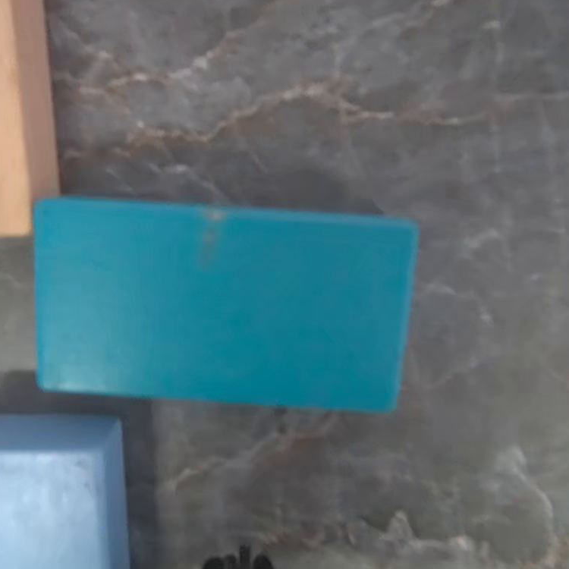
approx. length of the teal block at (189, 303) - 6.0 cm
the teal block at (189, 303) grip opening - 2.9 cm
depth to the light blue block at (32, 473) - 8.7 cm
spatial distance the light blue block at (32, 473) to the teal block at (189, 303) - 3.9 cm
